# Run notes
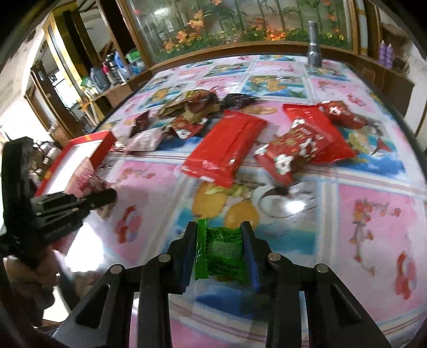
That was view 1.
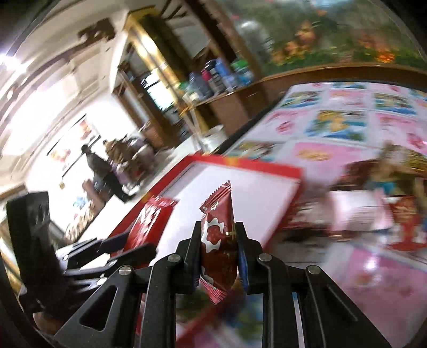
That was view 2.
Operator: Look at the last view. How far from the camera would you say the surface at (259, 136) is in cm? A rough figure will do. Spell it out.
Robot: Thirty-five centimetres.
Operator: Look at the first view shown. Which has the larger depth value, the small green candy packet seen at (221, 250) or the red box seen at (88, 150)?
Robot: The red box.
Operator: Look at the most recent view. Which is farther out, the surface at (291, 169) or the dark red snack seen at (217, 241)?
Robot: The surface at (291, 169).
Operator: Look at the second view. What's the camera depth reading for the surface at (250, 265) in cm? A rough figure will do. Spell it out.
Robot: Seven centimetres.
